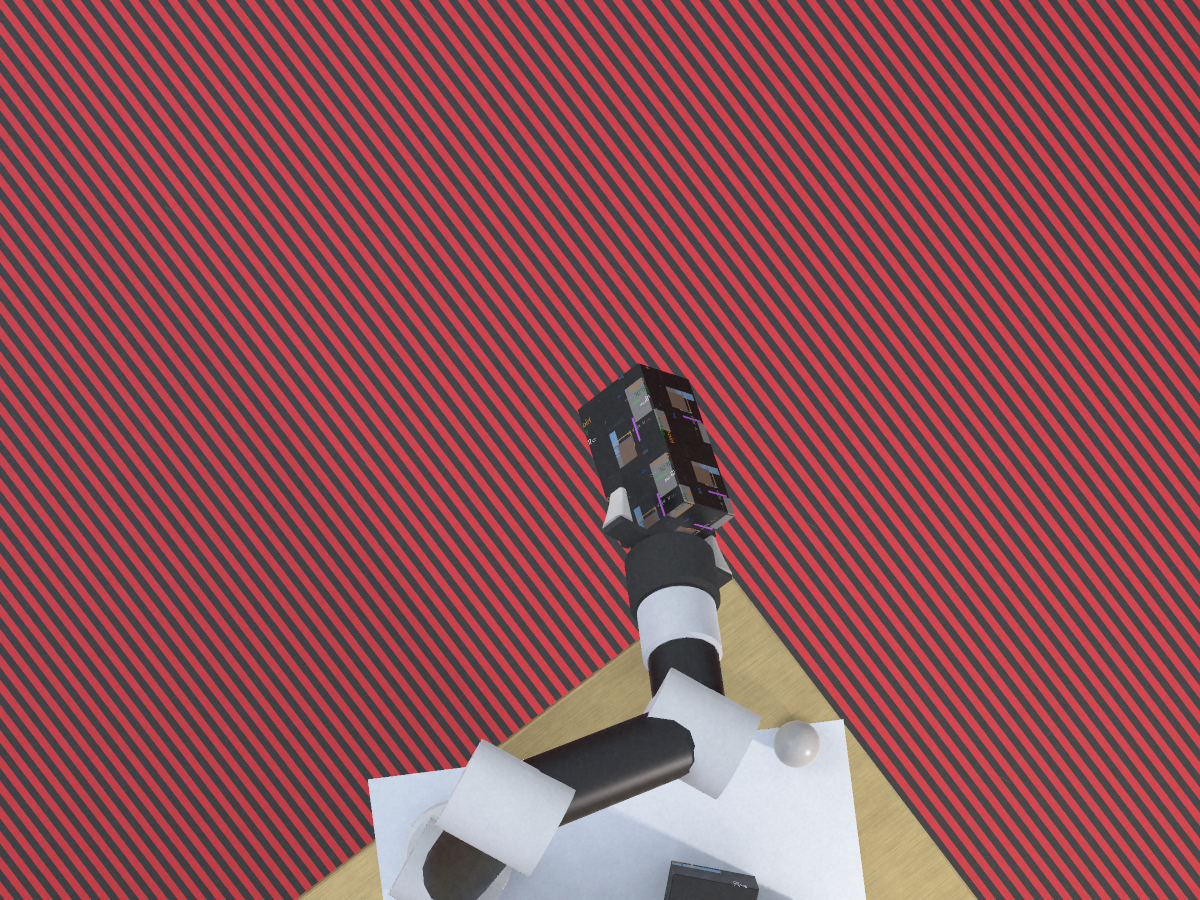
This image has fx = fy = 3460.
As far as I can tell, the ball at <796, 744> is 2.90m from the camera.
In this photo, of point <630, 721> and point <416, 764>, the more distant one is point <416, 764>.
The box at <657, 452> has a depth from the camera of 2.74m.
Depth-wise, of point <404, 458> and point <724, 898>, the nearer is point <724, 898>.
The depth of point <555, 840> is 2.94m.
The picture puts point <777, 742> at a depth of 2.91m.
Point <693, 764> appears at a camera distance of 2.58m.
